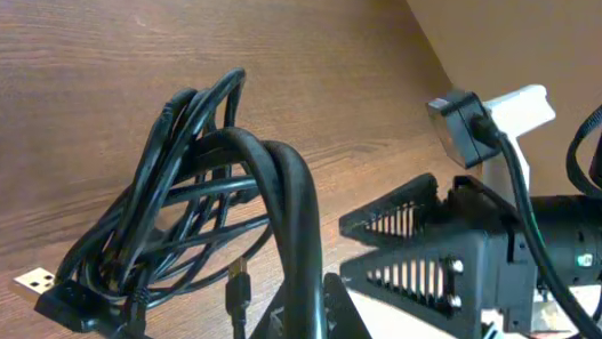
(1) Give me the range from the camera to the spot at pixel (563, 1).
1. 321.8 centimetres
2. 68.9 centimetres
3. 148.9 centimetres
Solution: 2
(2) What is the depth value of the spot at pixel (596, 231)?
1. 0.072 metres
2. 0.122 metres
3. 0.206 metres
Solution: 3
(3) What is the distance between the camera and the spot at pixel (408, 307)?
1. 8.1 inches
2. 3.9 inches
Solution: 1
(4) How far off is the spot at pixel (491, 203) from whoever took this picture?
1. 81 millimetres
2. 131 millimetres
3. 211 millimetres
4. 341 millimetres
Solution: 3
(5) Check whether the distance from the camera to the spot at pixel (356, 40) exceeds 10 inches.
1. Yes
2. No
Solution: 1
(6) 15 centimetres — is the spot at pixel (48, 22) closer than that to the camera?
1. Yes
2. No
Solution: 2
